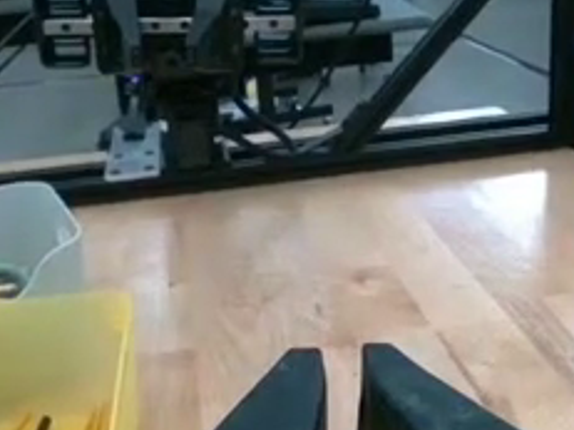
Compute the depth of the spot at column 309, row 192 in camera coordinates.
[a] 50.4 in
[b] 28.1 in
[b] 28.1 in
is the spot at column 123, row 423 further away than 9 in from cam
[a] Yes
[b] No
[a] Yes
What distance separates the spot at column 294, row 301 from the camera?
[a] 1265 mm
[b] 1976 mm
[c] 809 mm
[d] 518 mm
[d] 518 mm
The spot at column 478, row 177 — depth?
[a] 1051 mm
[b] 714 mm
[b] 714 mm
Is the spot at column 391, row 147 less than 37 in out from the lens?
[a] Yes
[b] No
[a] Yes
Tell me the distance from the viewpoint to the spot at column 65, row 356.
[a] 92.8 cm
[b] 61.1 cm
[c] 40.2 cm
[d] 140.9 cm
[c] 40.2 cm
